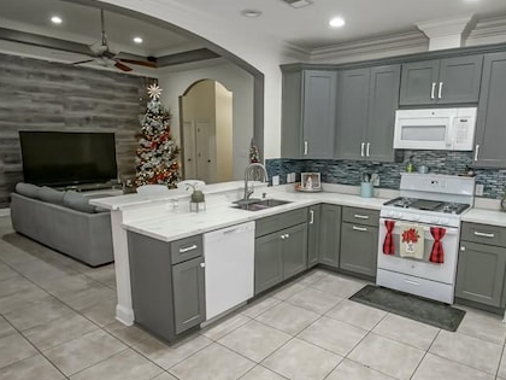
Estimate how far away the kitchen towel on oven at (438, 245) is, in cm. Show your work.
Edge pixels: (438, 226), (436, 264)
Physical size ≈ 36.2 cm
Size in pixels = sqrt((438 - 436)^2 + (264 - 226)^2) = 38 px
Focal length ≈ 350 px
Distance from the camera = focal length * physical size / size in pixels = 350 * 36.2 / 38 = 333.4 cm
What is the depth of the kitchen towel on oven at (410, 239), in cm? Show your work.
Edge pixels: (412, 224), (412, 258)
Physical size ≈ 34.0 cm
Size in pixels = 258 - 224 = 34 px
Distance from the camera = focal length * physical size / size in pixels = 350 * 34.0 / 34 = 350.0 cm
